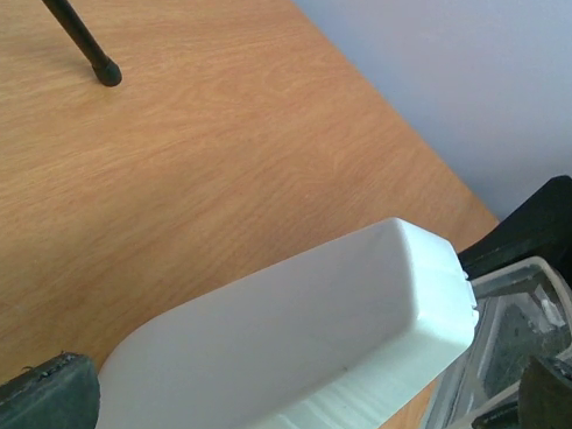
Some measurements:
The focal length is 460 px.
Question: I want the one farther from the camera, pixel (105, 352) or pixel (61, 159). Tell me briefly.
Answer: Pixel (61, 159), I'd say.

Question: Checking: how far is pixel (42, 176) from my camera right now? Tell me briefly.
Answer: Approximately 305 millimetres.

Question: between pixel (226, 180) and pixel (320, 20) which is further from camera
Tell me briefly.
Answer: Farther: pixel (320, 20)

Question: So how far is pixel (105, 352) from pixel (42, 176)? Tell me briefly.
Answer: The distance is about 125 millimetres.

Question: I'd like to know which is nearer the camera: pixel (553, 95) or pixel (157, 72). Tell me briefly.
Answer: It's pixel (157, 72).

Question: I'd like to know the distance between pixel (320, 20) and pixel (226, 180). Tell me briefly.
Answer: Around 423 millimetres, point to point.

